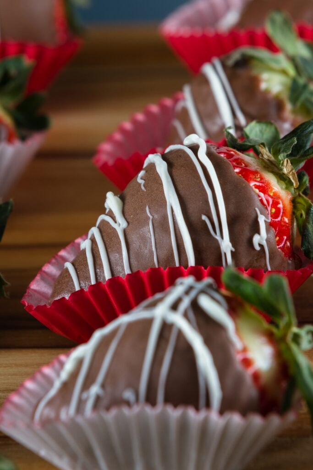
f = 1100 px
1. Estimate how far the white chocolate drizzle at (x=159, y=320) lies from the milk chocolate coating at (x=192, y=217) in the physical scene. Report lengths in cm. Tell me briefly.
approx 3.4 cm
2. Depth estimate for the pleated paper liner at (x=136, y=142), please. Report lengths in cm. Tell me briefly.
Approximately 29.3 cm.
3. Compute the depth of the milk chocolate coating at (x=192, y=217) in camera coordinates. Report lengths in cm. Tell me briefly.
Somewhere near 19.6 cm.
